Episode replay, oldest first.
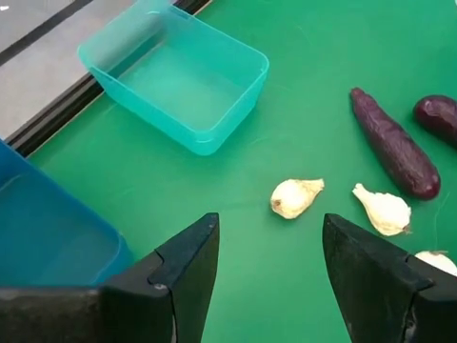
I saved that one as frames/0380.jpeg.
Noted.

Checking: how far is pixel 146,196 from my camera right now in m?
0.334
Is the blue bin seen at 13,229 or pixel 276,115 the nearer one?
blue bin seen at 13,229
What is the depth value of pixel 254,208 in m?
0.331
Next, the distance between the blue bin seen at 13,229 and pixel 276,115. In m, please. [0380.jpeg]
0.309
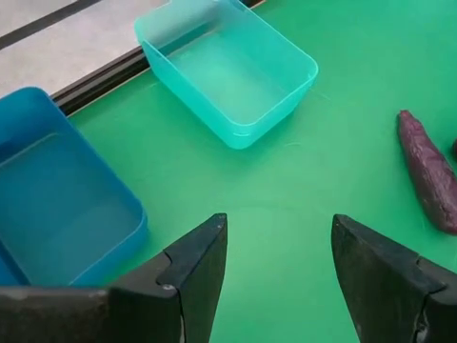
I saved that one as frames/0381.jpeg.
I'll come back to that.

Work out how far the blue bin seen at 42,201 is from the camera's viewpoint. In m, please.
0.311
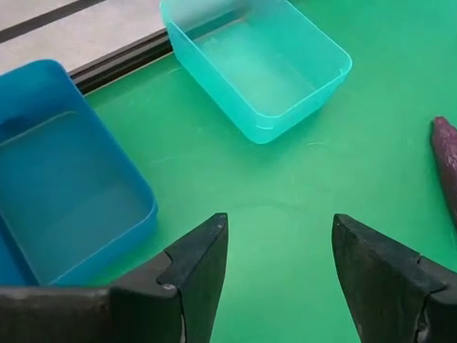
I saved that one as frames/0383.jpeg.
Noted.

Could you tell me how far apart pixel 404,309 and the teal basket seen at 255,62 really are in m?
0.354
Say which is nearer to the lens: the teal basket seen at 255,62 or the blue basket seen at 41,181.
blue basket
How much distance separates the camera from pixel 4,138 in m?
0.305
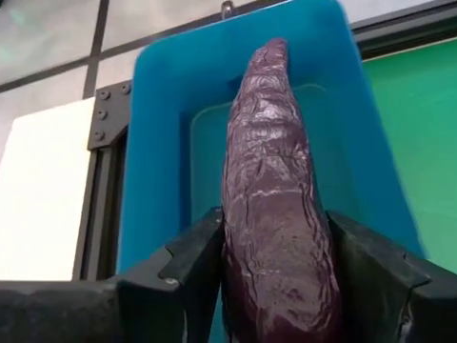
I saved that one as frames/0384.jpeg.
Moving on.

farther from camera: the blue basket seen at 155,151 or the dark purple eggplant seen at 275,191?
blue basket
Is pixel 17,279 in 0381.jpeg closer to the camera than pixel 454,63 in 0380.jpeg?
yep
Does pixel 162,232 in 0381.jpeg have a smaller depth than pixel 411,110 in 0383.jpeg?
yep
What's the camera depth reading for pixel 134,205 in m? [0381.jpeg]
0.310
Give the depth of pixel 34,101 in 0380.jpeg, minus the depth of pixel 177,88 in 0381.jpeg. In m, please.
0.971
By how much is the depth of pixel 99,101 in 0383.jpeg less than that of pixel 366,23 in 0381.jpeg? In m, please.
0.121
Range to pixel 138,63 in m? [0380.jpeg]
0.408
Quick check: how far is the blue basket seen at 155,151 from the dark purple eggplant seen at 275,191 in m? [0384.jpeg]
0.116
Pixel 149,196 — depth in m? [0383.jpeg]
0.283
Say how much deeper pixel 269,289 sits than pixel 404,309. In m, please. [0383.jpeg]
0.211
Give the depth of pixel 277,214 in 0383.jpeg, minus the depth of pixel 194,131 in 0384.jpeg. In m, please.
0.065
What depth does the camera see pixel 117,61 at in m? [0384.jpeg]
1.728
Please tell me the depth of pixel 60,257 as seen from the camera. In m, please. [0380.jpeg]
0.303
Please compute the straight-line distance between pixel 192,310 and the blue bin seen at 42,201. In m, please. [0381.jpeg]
0.302
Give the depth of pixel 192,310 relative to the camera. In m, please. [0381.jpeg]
0.066
